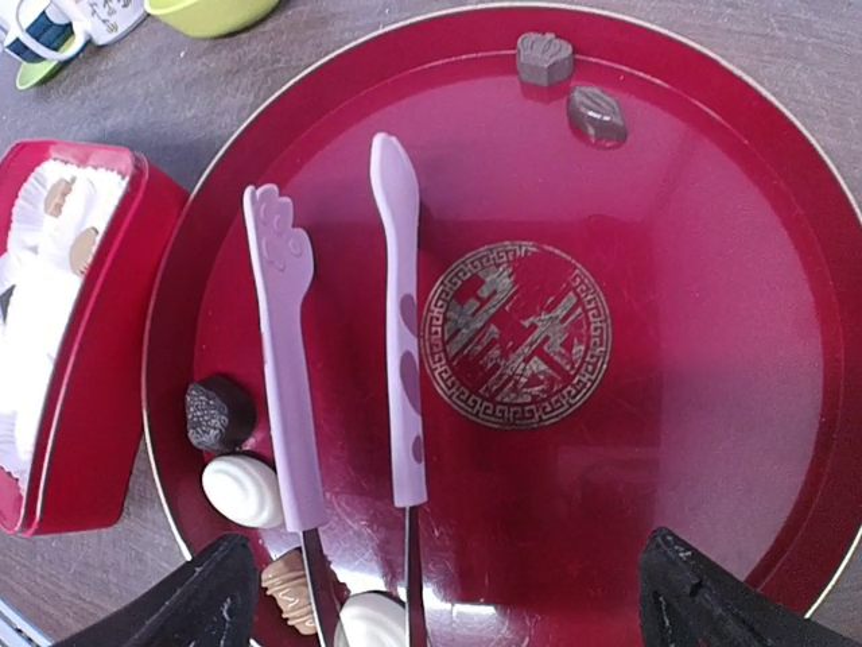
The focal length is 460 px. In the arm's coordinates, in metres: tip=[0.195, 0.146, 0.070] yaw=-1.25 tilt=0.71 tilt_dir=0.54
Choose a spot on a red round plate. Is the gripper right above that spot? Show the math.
Red round plate: pixel (641, 344)
Going straight down, the gripper lands at: (477, 522)
Error right in the picture ≈ 0.061 m
Error up in the picture ≈ 0.060 m
Picture right, in the arm's axes = (cos(yaw), sin(yaw)) = (cos(-1.25), sin(-1.25)) = (0.315, -0.949)
Picture up, in the arm's axes = (-sin(yaw), cos(yaw)) = (0.949, 0.315)
Move = error right × picture right + error up × picture up = 0.061 × (0.315, -0.949) + 0.060 × (0.949, 0.315) = (0.076, -0.039) m
Goal = tip + move = (0.195, 0.146) + (0.076, -0.039) = (0.271, 0.107) m
Length of the move = √(0.076² + (-0.039)²) = 0.085 m
Lined up (within 0.02 m)? 0.085 ≥ 0.02, so no
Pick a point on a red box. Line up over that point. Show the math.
Red box: pixel (90, 427)
Going straight down, the gripper lands at: (477, 522)
Error right in the picture ≈ -0.161 m
Error up in the picture ≈ 0.027 m
Picture right, in the arm's axes = (cos(yaw), sin(yaw)) = (cos(-1.25), sin(-1.25)) = (0.315, -0.949)
Picture up, in the arm's axes = (-sin(yaw), cos(yaw)) = (0.949, 0.315)
Move = error right × picture right + error up × picture up = -0.161 × (0.315, -0.949) + 0.027 × (0.949, 0.315) = (-0.025, 0.161) m
Goal = tip + move = (0.195, 0.146) + (-0.025, 0.161) = (0.170, 0.307) m
Length of the move = √((-0.025)² + 0.161²) = 0.163 m
Lined up before the move (within 0.02 m)? 0.163 ≥ 0.02, so no
